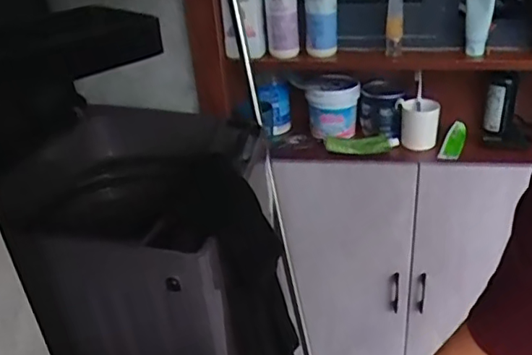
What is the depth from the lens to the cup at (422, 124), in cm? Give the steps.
Edges: (421, 97), (421, 152)
Actual span across the view ≈ 12.6 cm
Span in the image = 152 - 97 = 55 px
Focal length ≈ 570 px
Depth = focal length · actual span / span in the image = 570 · 12.6 / 55 = 130.6 cm
